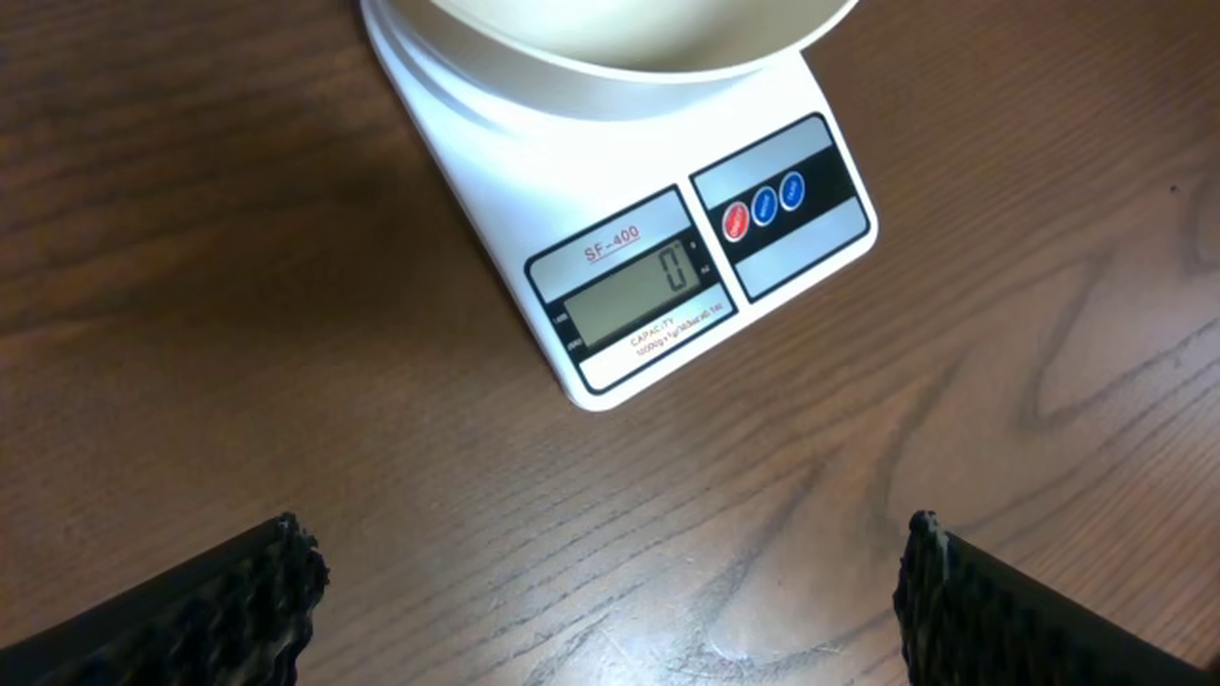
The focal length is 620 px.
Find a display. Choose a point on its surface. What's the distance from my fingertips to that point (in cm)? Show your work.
Where the fingertips would meet: pixel (609, 563), depth ≈ 9.5 cm
Display: pixel (650, 284), depth ≈ 23.2 cm
Forward = object depth - fingertip depth = 23.2 - 9.5 = 13.7 cm
Right of the fingertips ≈ 1.4 cm
Down from the fingertips ≈ -5.6 cm
Straight-line distance = √(forward² + right² + down²) = √(13.7² + 1.4² + (-5.6)²) = 14.9 cm
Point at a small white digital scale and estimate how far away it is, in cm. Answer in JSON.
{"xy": [662, 221], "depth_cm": 23.3}
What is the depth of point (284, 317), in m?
0.217
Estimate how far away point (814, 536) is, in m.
0.256
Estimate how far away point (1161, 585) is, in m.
0.297
